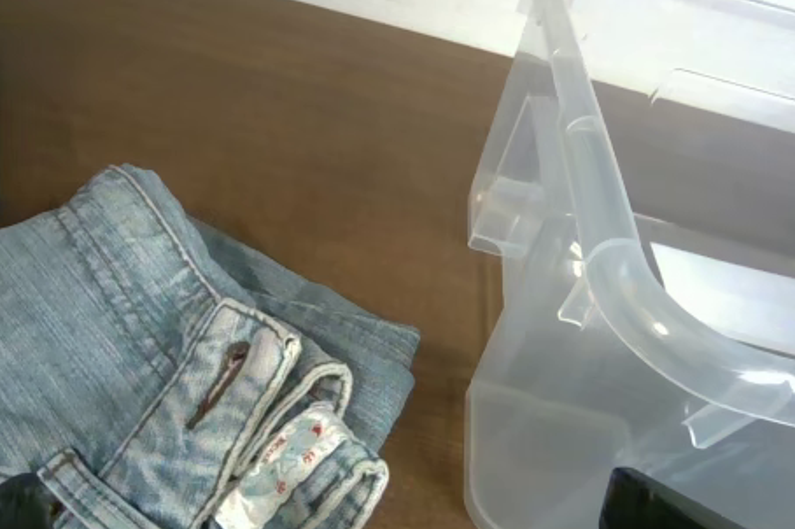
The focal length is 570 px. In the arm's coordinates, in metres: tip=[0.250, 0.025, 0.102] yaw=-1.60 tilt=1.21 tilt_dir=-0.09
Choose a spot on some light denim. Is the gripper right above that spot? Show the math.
Light denim: pixel (23, 359)
Where the gripper would land: below the picture
Error right in the picture ≈ -0.090 m
Error up in the picture ≈ 0.074 m
Picture right, in the arm's axes = (cos(yaw), sin(yaw)) = (cos(-1.60), sin(-1.60)) = (-0.029, -1.000)
Picture up, in the arm's axes = (-sin(yaw), cos(yaw)) = (1.000, -0.029)
Move = error right × picture right + error up × picture up = -0.090 × (-0.029, -1.000) + 0.074 × (1.000, -0.029) = (0.077, 0.088) m
Target = tip + move = (0.250, 0.025) + (0.077, 0.088) = (0.327, 0.113) m
Length of the move = √(0.077² + 0.088²) = 0.117 m
Lined up (within 0.02 m)? 0.117 ≥ 0.02, so no
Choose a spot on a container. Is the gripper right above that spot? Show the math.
Container: pixel (682, 193)
Where the gripper would land: below the picture
Error right in the picture ≈ 0.248 m
Error up in the picture ≈ 0.264 m
Picture right, in the arm's axes = (cos(yaw), sin(yaw)) = (cos(-1.60), sin(-1.60)) = (-0.029, -1.000)
Picture up, in the arm's axes = (-sin(yaw), cos(yaw)) = (1.000, -0.029)
Move = error right × picture right + error up × picture up = 0.248 × (-0.029, -1.000) + 0.264 × (1.000, -0.029) = (0.257, -0.256) m
Target = tip + move = (0.250, 0.025) + (0.257, -0.256) = (0.507, -0.231) m
Length of the move = √(0.257² + (-0.256)²) = 0.363 m
Lined up (within 0.02 m)? 0.363 ≥ 0.02, so no
